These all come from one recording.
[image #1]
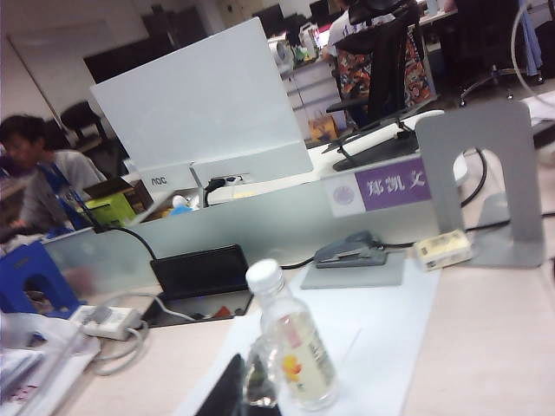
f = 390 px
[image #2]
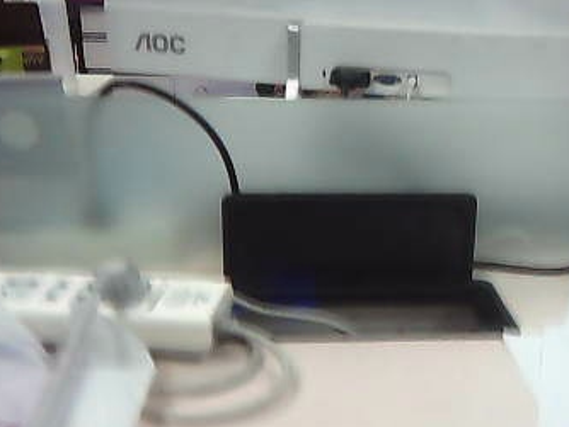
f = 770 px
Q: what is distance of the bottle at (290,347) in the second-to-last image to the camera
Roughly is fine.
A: The bottle at (290,347) in the second-to-last image sits about 45 cm away.
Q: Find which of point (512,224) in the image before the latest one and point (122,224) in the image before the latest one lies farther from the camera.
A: Point (122,224) in the image before the latest one lies farther out.
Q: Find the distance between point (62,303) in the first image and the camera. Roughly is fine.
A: Its depth is about 98 cm.
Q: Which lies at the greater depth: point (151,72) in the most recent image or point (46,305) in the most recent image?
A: It would be point (151,72) in the most recent image.
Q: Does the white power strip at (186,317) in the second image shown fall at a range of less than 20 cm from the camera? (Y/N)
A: N.
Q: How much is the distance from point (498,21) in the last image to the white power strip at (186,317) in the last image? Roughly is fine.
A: Just about 48 cm.
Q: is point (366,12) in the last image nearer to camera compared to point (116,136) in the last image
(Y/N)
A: N.
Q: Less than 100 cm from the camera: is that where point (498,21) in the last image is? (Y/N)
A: Y.
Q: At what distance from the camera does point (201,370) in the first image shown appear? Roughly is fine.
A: Approximately 64 cm.
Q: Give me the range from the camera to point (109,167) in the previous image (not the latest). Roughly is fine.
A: About 251 cm.
